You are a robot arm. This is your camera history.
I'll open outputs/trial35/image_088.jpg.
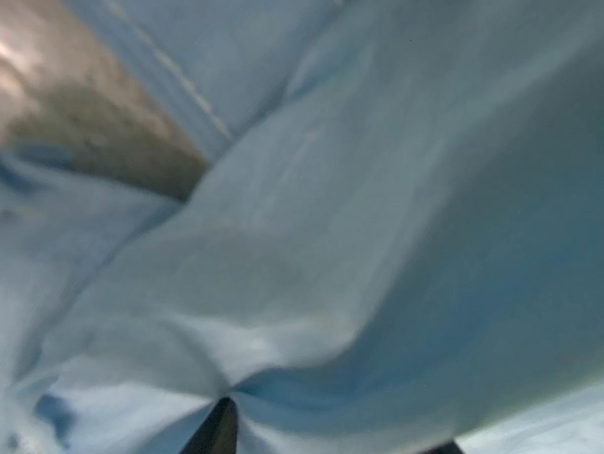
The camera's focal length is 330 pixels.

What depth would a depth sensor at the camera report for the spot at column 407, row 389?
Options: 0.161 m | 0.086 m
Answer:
0.086 m
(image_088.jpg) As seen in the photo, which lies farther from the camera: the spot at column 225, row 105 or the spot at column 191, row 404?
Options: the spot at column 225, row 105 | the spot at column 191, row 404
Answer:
the spot at column 191, row 404
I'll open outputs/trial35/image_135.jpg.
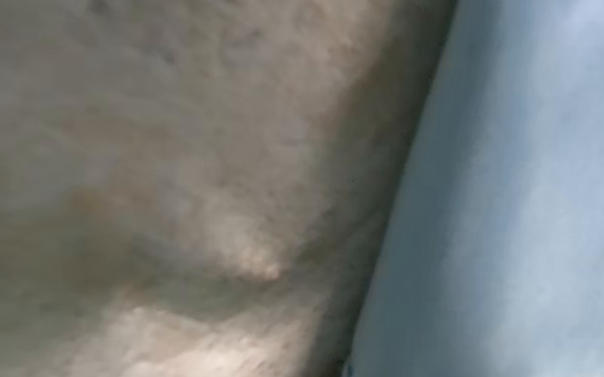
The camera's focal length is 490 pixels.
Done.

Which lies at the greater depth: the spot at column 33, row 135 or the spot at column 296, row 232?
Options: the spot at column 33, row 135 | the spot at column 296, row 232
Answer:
the spot at column 296, row 232
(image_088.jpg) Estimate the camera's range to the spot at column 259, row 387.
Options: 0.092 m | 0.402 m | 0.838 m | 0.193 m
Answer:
0.092 m
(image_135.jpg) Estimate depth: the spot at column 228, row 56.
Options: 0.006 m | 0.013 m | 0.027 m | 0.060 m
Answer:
0.060 m
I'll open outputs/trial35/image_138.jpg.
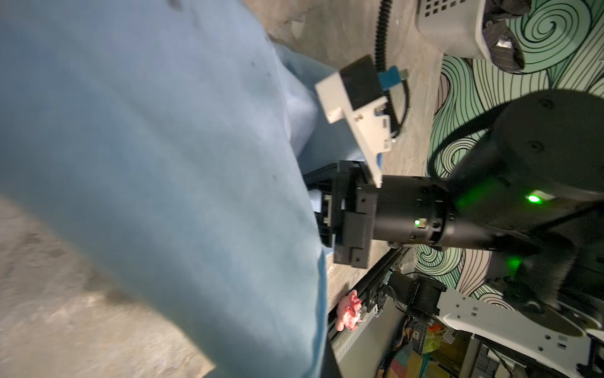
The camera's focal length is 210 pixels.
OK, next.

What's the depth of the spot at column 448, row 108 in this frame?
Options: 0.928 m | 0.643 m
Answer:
0.643 m
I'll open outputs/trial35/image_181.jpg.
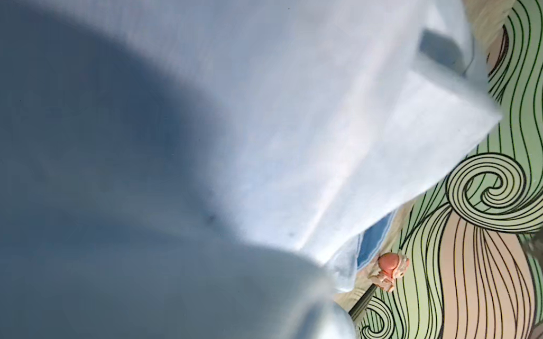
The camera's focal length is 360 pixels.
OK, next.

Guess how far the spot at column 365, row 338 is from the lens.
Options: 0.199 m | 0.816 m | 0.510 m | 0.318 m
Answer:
0.816 m
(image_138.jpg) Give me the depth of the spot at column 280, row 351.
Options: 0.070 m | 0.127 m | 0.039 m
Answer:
0.070 m
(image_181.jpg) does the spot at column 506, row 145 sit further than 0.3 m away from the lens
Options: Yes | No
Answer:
Yes
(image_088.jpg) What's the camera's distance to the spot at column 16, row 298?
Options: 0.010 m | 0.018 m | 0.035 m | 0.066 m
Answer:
0.066 m
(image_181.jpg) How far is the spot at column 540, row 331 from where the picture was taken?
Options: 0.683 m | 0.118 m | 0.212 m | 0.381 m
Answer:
0.683 m
